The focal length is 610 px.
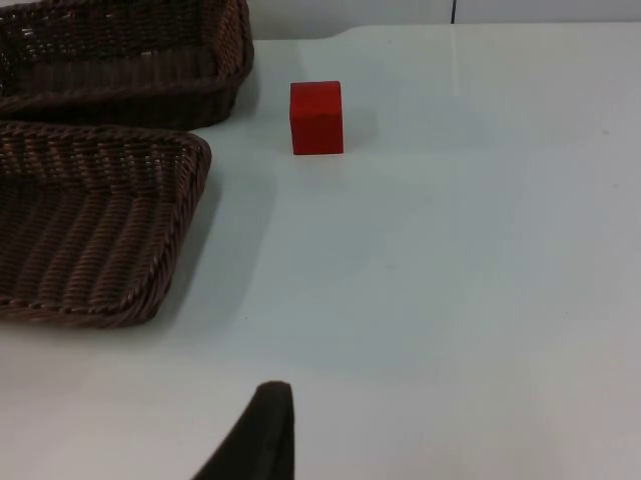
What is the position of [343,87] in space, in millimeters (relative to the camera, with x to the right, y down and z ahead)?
(26, -183, 660)

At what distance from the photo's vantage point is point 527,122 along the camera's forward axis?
23.82 inches

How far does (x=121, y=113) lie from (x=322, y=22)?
0.935 ft

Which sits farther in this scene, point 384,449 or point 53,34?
point 53,34

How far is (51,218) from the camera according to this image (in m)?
0.536

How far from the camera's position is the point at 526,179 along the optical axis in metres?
0.554

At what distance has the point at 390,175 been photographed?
0.568 metres

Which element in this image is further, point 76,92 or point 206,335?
point 76,92

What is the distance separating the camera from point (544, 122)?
23.76 inches

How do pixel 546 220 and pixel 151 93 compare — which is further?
pixel 151 93

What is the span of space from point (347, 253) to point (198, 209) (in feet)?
0.475

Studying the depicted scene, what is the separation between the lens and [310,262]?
506 millimetres

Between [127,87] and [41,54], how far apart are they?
204mm

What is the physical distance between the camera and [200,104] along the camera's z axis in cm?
59.1

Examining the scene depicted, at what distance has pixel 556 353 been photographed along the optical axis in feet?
1.441

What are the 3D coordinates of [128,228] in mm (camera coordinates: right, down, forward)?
(-163, -25, 523)

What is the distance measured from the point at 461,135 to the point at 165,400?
0.370 m

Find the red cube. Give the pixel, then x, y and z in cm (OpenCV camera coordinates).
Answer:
(316, 117), at (-0.2, -12.8, 55.6)
